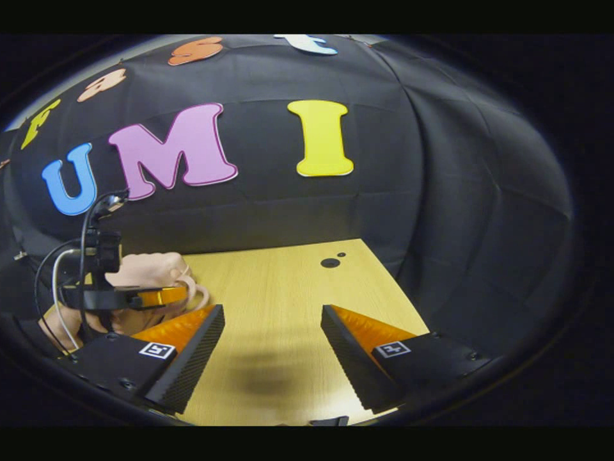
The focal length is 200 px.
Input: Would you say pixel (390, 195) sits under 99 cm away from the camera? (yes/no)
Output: Yes
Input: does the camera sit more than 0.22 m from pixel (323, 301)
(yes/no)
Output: Yes
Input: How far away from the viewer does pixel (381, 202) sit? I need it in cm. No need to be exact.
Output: The depth of pixel (381, 202) is 62 cm.
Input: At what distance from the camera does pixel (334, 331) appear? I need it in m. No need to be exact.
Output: In this image, the depth of pixel (334, 331) is roughly 0.11 m.
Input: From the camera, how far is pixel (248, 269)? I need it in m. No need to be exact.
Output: The depth of pixel (248, 269) is 0.52 m.
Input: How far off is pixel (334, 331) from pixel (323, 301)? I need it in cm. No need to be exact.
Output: The segment joining pixel (323, 301) and pixel (334, 331) has a length of 31 cm.
